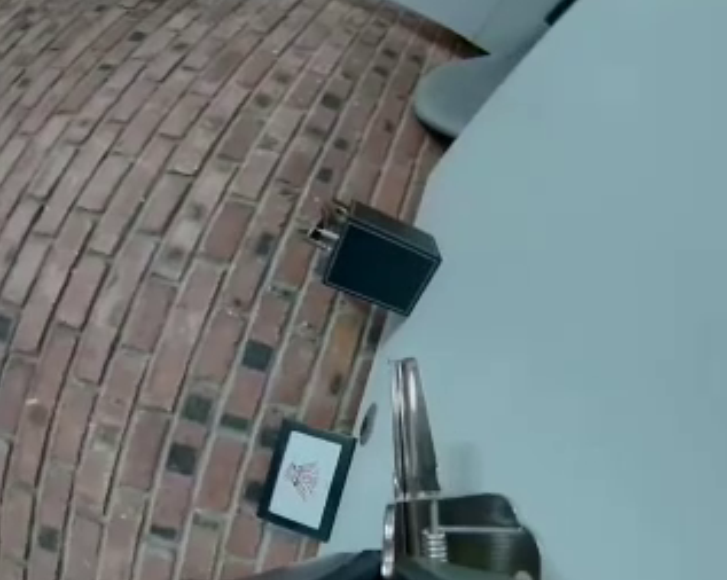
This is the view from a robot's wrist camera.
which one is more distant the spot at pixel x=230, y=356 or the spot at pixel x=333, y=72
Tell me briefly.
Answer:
The spot at pixel x=333, y=72, by depth.
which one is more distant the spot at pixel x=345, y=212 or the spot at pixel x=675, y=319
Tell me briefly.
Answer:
The spot at pixel x=345, y=212, by depth.
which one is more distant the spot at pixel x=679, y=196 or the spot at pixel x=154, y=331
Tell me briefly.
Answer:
The spot at pixel x=154, y=331, by depth.
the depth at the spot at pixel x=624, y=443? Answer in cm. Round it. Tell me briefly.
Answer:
Approximately 11 cm.
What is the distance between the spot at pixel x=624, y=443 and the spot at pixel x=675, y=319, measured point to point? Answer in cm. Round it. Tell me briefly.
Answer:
The distance is about 6 cm.
